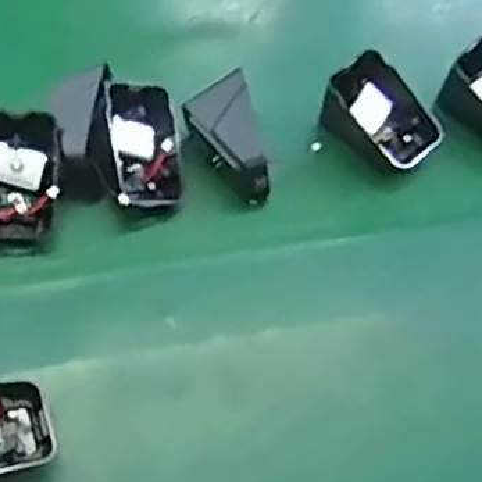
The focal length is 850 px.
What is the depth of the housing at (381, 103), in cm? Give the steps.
Edge pixels: (332, 75), (421, 164)
Actual size: about 7.4 cm
Size in pixels = sqrt((421 - 332)^2 + (164 - 75)^2) = 126 px
Depth = focal length * actual size / size in pixels = 850 * 7.4 / 126 = 49.9 cm
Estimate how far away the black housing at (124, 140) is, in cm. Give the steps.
Edge pixels: (106, 64), (106, 195)
Actual size: about 7.4 cm
Size in pixels = 195 - 64 = 131 px
Depth = focal length * actual size / size in pixels = 850 * 7.4 / 131 = 48.0 cm
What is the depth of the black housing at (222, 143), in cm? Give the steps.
Edge pixels: (222, 77), (258, 205)
Actual size: about 7.6 cm
Size in pixels = sqrt((258 - 222)^2 + (205 - 77)^2) = 133 px
Depth = focal length * actual size / size in pixels = 850 * 7.6 / 133 = 48.6 cm
